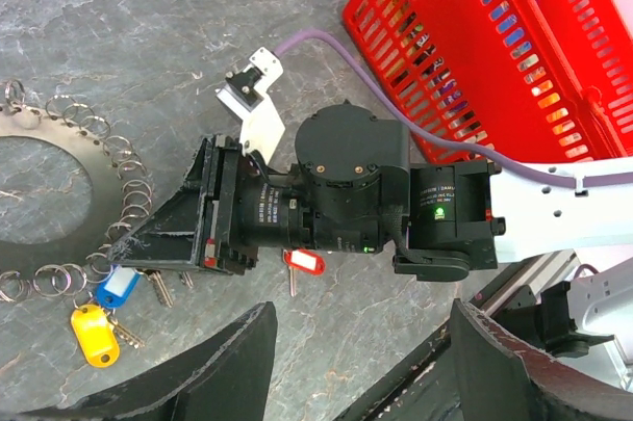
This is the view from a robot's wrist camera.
- Is nudging the blue tag located at <114, 290> to the right in the camera frame the way to close the gap between it and the gripper?
- Yes.
- Which side of the red-tagged key located at <313, 265> would I tap, left or right as seen in the image, to move it closer to the blue tag located at <114, 290>?
- Right.
- Counting items across the picture from one side, which side, right or left, should you count from for the yellow tag located at <93, 327> to be counted before the red-tagged key located at <313, 265>?
- Left.
